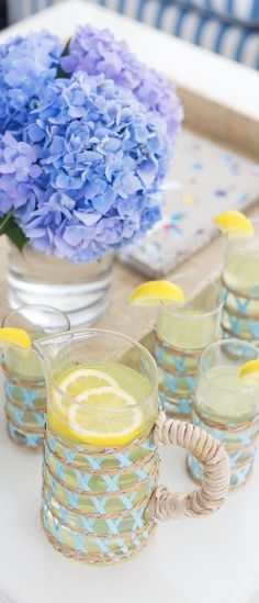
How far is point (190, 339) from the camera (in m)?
1.455
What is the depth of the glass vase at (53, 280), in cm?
156.8
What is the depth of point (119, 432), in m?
1.257
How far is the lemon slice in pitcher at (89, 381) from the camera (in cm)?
126.9
